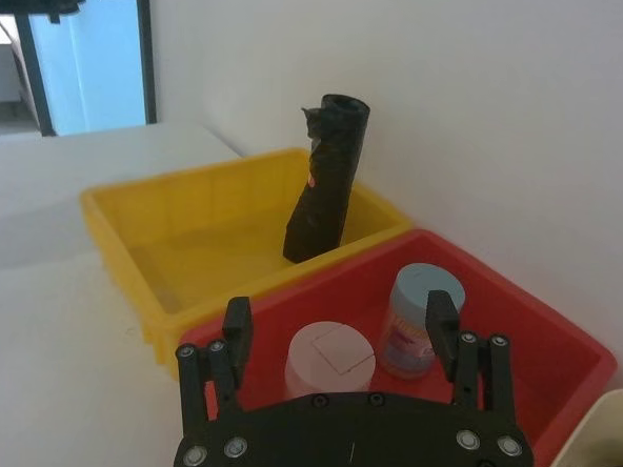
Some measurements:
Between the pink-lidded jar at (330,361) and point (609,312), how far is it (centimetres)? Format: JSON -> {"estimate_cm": 20.5}
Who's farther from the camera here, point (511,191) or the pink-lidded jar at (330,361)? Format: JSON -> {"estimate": "point (511,191)"}
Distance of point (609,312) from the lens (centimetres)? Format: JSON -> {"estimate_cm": 28.2}
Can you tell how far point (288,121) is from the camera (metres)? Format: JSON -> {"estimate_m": 0.506}
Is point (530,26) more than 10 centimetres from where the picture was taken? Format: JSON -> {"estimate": true}
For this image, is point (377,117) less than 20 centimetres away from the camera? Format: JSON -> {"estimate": false}
